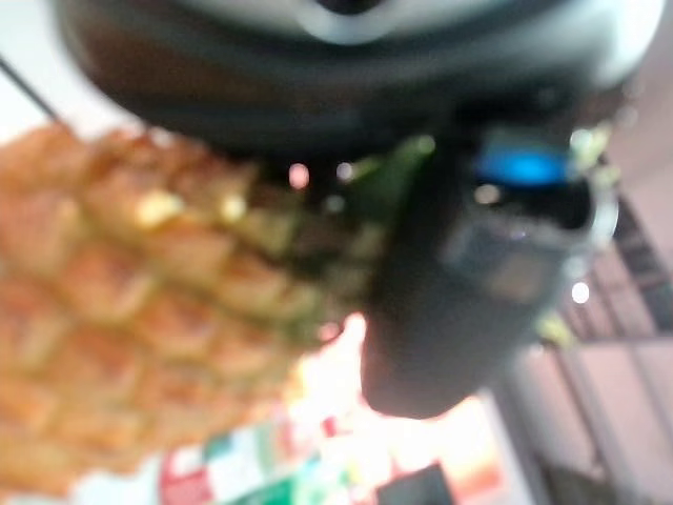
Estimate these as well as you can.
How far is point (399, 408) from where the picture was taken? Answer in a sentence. The camera is 8.5 centimeters from point (399, 408).
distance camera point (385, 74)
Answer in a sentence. It's about 4.9 centimeters away.
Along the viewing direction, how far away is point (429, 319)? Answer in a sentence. I'd estimate 6.2 centimeters.
